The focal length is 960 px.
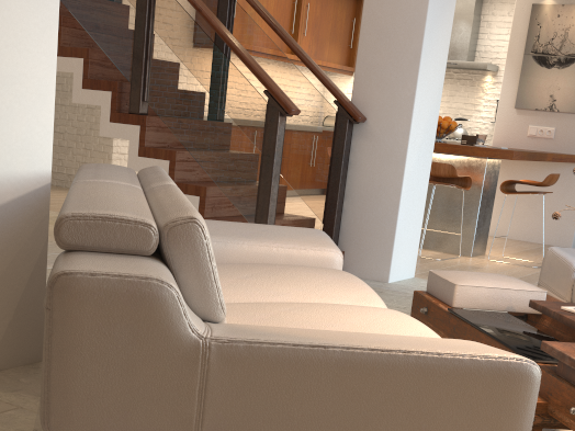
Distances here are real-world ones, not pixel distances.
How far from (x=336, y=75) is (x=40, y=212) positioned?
11.1 metres

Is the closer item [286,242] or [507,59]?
[286,242]

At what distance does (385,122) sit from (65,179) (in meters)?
5.36

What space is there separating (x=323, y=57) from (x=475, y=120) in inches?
86.4

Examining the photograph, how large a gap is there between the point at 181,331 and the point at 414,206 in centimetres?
474

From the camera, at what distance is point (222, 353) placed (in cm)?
203

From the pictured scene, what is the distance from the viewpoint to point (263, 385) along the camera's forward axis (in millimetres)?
2049

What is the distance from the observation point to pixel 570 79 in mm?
9989

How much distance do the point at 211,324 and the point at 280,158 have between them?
357cm

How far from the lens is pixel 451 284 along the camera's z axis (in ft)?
13.3

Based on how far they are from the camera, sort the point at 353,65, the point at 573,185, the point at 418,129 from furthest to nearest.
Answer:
1. the point at 353,65
2. the point at 573,185
3. the point at 418,129

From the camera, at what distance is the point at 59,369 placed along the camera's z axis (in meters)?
1.97

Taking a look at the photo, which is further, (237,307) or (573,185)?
(573,185)

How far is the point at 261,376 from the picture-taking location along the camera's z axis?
205cm

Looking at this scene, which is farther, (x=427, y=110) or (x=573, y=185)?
(x=573, y=185)

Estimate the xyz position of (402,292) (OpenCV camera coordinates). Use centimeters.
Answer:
(73, 49, 614)

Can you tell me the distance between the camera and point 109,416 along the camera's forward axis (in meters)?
2.00

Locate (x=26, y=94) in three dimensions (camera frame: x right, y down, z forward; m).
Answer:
(-0.90, -0.41, 3.37)

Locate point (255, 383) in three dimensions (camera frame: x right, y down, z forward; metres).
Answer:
(-0.07, 0.36, 2.05)

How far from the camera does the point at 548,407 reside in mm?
2986

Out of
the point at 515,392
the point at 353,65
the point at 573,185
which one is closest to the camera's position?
the point at 515,392

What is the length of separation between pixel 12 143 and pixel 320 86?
11.2 meters

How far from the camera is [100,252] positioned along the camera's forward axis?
87.3 inches
